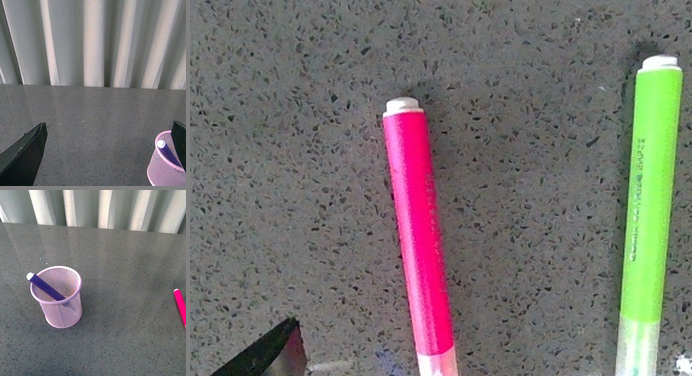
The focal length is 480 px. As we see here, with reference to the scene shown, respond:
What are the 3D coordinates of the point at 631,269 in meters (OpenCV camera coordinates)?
(0.071, 0.030, 0.175)

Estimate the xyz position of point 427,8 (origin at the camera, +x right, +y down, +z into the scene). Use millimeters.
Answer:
(-5, -66, 183)

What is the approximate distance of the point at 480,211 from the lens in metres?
0.187

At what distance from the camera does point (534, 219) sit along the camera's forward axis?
18.5cm

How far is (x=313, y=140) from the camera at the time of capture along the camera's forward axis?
0.191 m

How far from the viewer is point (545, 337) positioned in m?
0.189

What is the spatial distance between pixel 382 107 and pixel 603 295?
11.3cm

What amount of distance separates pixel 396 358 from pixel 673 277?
0.379 ft

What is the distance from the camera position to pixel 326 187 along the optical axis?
192 millimetres

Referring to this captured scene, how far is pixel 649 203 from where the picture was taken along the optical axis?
0.559 ft

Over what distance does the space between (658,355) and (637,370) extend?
0.015 metres

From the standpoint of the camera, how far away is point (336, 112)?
0.622 feet

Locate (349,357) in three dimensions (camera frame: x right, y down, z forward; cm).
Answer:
(-3.8, 7.1, 19.6)

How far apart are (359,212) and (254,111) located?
0.057 metres

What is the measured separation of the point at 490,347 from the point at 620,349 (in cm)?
5.1

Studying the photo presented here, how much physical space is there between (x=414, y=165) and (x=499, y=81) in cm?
4.5

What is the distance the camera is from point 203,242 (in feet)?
0.648

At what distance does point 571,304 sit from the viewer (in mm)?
187
